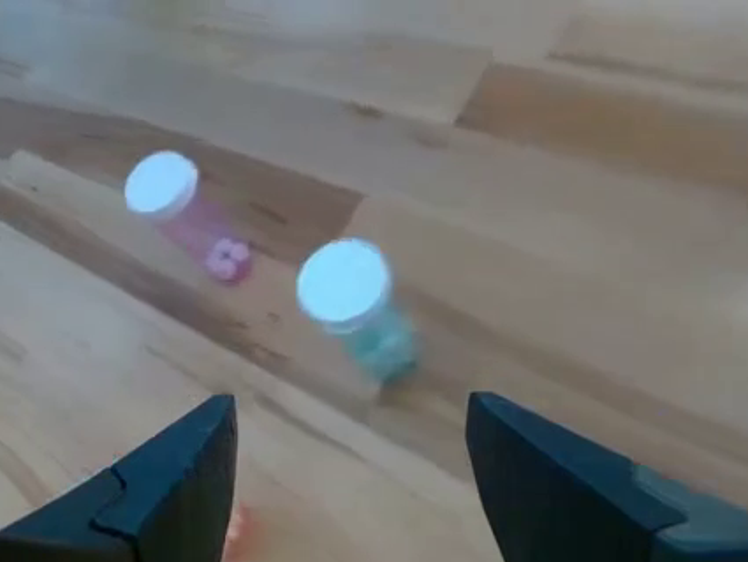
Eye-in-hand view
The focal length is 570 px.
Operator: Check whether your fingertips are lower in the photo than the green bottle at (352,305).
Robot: Yes.
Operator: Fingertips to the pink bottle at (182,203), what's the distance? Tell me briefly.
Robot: Distance from the claw tips to the pink bottle at (182,203) is estimated at 12.5 cm.
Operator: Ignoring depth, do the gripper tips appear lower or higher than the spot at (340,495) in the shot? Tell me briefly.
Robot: The gripper tips are higher in the shot.
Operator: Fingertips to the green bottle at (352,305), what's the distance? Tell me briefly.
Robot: Distance from the claw tips to the green bottle at (352,305) is estimated at 5.7 cm.
